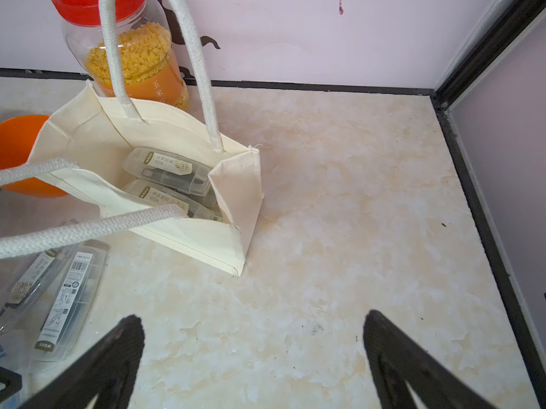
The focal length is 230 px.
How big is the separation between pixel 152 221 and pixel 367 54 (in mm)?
507

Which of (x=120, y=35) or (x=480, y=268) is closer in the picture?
(x=120, y=35)

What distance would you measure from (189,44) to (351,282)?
0.325 meters

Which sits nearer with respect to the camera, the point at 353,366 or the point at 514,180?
the point at 353,366

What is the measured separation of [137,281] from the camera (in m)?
0.310

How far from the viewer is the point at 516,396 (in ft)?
1.002

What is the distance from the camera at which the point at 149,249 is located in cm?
32.8

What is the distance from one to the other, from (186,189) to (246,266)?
134 millimetres

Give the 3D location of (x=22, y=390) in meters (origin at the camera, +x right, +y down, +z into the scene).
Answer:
(-0.298, 0.207, 0.254)

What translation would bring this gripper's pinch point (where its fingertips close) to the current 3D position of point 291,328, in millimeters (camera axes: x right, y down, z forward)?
(30, 103, 212)

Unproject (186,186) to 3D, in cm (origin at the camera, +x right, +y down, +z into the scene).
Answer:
(-12.5, -2.4, 31.8)

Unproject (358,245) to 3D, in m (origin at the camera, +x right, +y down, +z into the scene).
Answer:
(0.126, 0.057, 0.359)

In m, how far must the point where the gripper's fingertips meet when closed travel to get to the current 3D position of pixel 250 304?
0.233

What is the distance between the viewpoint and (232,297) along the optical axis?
31.5cm

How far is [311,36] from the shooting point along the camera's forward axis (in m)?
0.442

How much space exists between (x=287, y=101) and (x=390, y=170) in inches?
8.97

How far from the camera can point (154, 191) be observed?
0.997 ft

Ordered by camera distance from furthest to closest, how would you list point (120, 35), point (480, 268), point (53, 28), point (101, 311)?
point (53, 28), point (480, 268), point (101, 311), point (120, 35)

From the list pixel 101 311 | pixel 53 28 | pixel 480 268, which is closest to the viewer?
pixel 101 311

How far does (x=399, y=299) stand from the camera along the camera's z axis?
1.099 feet

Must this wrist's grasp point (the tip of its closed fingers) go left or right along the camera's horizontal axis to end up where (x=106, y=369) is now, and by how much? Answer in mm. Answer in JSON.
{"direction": "left", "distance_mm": 47}

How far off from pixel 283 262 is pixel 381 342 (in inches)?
9.82

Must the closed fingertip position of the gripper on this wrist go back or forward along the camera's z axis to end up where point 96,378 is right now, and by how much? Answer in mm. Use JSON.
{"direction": "back", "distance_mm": 29}

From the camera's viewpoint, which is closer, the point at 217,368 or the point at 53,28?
the point at 217,368

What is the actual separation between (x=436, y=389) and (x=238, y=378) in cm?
27.6

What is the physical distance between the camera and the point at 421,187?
0.407m

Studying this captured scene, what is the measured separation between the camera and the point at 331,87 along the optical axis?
512mm
